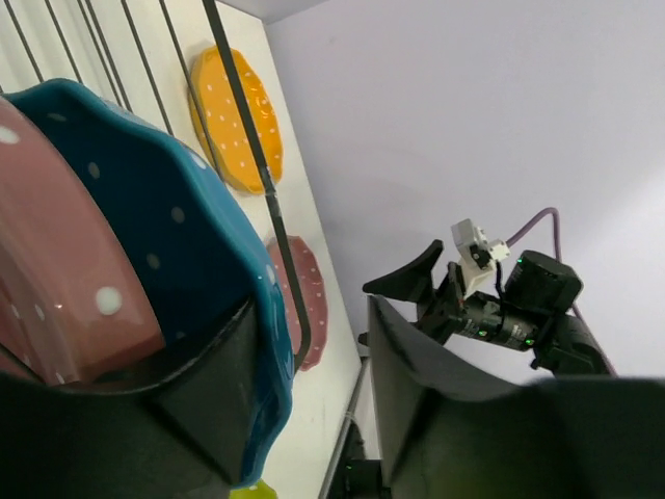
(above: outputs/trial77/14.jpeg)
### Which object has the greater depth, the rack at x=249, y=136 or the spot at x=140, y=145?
The rack at x=249, y=136

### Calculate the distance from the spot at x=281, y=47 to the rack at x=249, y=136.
0.496 m

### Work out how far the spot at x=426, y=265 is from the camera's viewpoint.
0.527 m

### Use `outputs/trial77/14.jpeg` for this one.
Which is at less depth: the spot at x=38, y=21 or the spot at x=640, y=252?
The spot at x=38, y=21

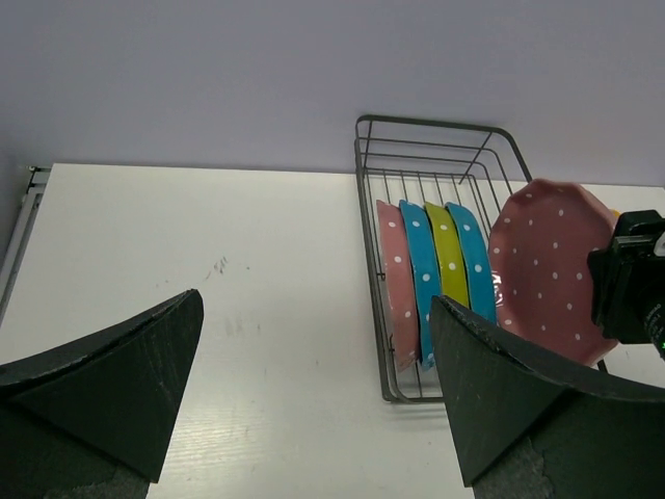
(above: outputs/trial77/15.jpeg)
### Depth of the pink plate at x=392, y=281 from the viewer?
0.381 m

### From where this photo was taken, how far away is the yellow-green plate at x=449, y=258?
0.396 m

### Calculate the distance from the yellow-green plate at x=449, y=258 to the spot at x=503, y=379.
0.320 m

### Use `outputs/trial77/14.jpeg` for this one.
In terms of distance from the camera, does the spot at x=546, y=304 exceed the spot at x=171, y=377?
Yep

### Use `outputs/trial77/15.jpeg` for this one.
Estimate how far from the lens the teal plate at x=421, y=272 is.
0.385 m

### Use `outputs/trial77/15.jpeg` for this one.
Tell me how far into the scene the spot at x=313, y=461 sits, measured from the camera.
0.451 m

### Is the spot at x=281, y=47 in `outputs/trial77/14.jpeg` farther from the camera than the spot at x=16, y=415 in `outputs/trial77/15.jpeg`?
Yep

